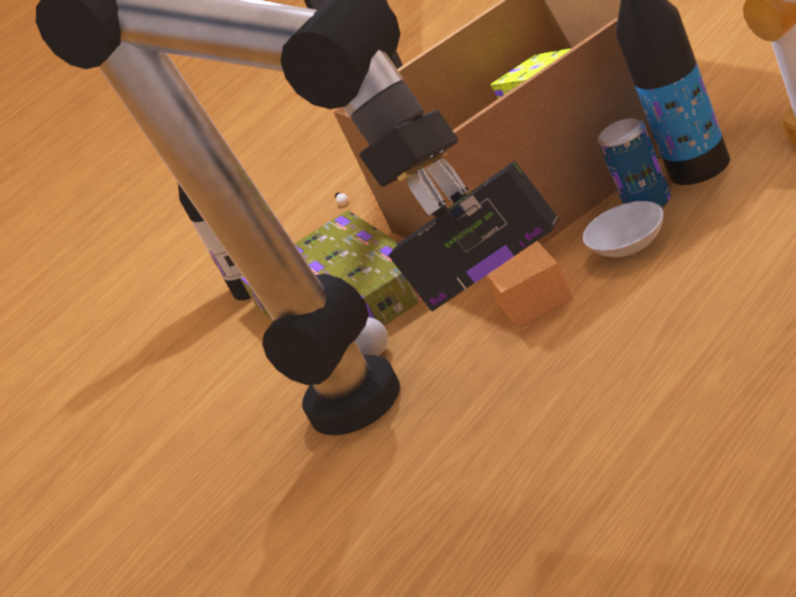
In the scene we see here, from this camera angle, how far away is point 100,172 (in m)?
3.138

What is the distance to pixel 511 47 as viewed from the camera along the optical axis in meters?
2.375

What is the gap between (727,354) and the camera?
1749 mm

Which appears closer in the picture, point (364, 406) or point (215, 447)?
point (364, 406)

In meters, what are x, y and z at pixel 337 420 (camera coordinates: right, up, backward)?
(-0.076, -0.154, -1.926)

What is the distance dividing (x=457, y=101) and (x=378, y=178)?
2.376 feet

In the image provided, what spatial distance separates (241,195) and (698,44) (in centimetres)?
97.7

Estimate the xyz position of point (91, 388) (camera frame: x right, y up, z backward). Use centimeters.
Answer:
(-47.3, -13.9, -234.4)

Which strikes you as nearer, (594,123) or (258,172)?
(594,123)

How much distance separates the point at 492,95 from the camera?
7.805ft

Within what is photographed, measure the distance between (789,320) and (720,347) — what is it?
0.274 feet

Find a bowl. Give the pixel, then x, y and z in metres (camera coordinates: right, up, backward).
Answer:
[624, 229], at (0.307, 0.094, -2.065)

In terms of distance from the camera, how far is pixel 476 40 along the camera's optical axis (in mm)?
2340

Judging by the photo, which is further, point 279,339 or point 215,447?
point 215,447

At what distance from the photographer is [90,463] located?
2.152m

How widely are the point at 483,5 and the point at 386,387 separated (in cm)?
130.4

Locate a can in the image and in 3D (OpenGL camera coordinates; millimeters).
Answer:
[634,162], at (316, 182, -2038)

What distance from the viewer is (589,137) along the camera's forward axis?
6.987 ft

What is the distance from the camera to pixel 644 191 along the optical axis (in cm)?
205.9
